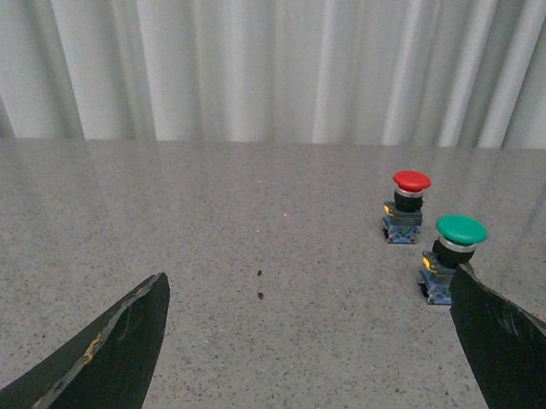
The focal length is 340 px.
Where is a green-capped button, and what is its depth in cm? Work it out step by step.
Location: (461, 229)
Edge pixels: (438, 230), (486, 230)
Span in the image = 486 - 438 = 48 px
True span: about 3.6 cm
Distance = focal length * true span / span in the image = 340 * 3.6 / 48 = 25.5 cm
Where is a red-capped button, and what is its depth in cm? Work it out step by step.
Location: (410, 181)
Edge pixels: (394, 181), (430, 181)
Span in the image = 430 - 394 = 36 px
True span: about 3.6 cm
Distance = focal length * true span / span in the image = 340 * 3.6 / 36 = 34.0 cm
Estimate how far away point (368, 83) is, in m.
0.643
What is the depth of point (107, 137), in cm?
70.1
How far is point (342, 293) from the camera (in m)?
0.312
